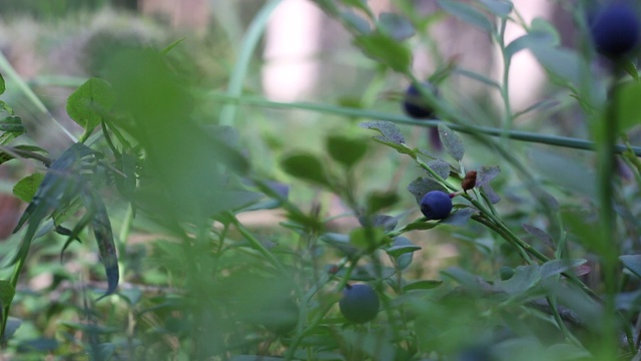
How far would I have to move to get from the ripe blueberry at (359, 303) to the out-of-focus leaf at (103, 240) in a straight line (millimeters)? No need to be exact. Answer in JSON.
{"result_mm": 55}
